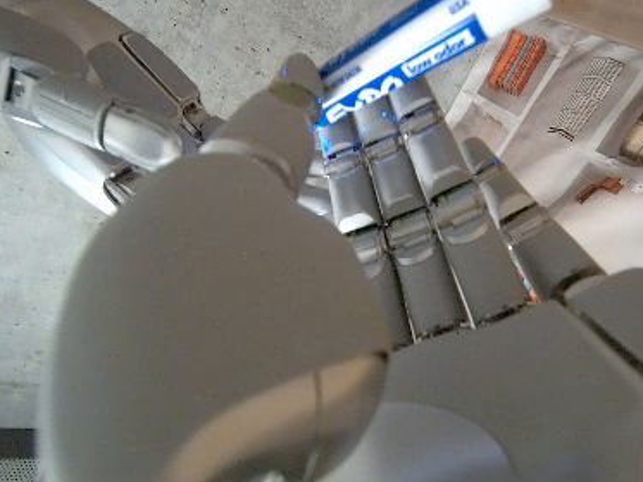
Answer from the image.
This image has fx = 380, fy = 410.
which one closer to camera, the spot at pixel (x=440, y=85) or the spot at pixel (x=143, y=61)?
The spot at pixel (x=143, y=61)
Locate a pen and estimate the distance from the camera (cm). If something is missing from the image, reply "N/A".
(x=431, y=23), 9.7 cm
